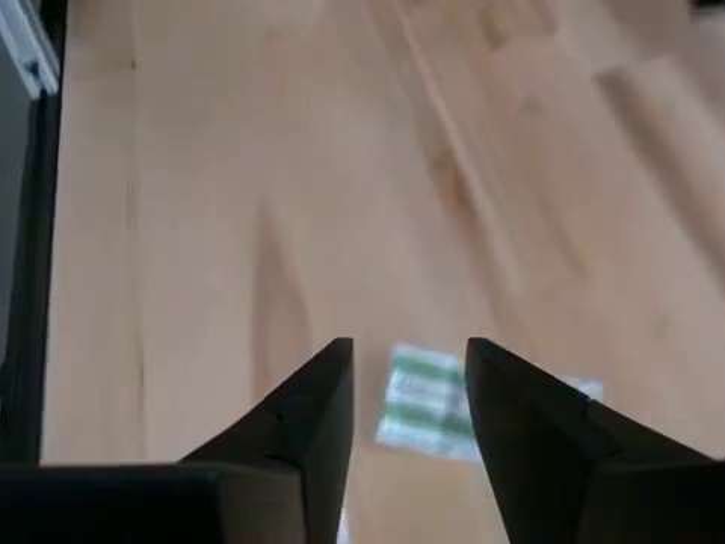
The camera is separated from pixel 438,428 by 207 mm.
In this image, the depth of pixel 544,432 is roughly 70 mm.
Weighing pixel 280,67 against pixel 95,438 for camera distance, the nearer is pixel 95,438.
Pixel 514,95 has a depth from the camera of 276 mm.
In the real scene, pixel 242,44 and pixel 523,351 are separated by 262 mm, point to point.
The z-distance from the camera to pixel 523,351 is 216 mm.
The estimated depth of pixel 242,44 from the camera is 325 mm.
